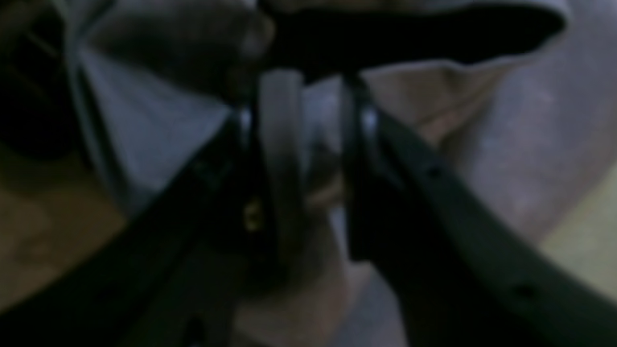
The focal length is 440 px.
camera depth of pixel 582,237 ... 20 cm
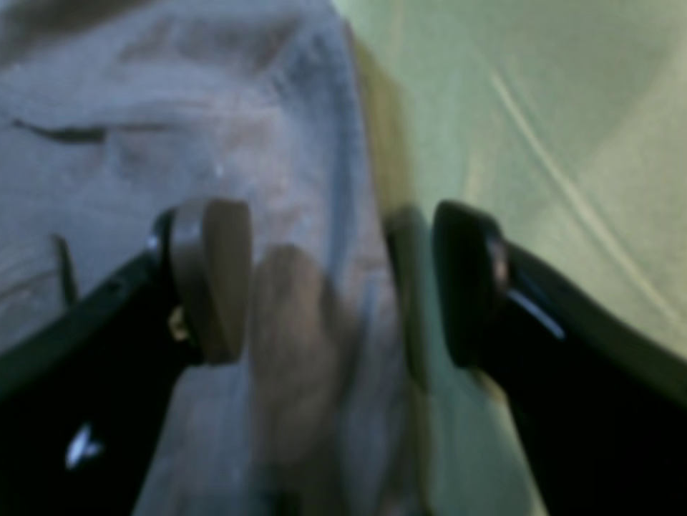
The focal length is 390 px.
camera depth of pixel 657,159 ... 11 cm
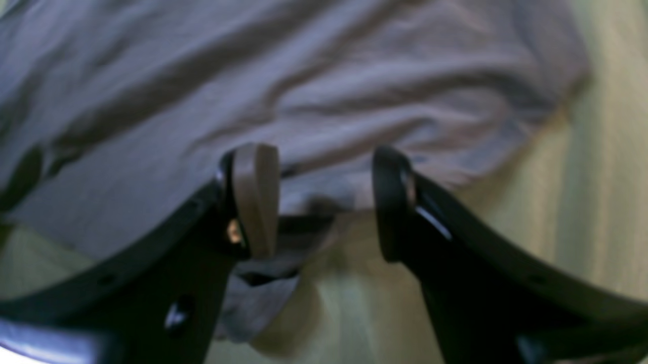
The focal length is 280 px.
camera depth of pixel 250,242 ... 9 cm
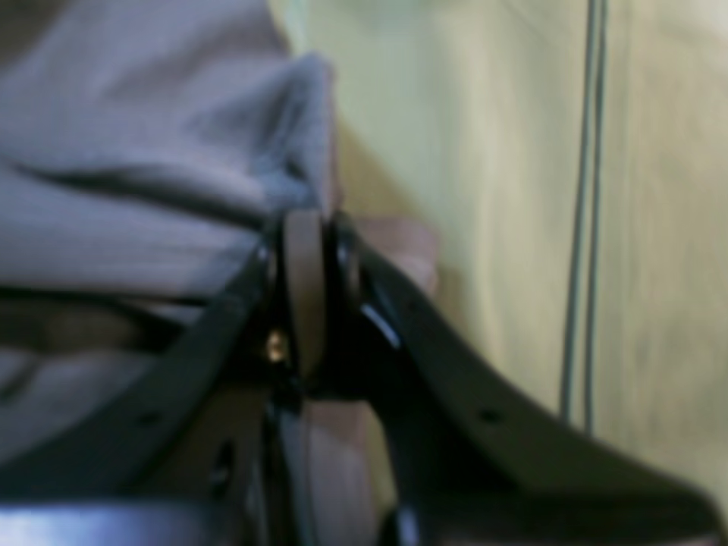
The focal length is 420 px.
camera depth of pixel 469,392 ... 6 cm
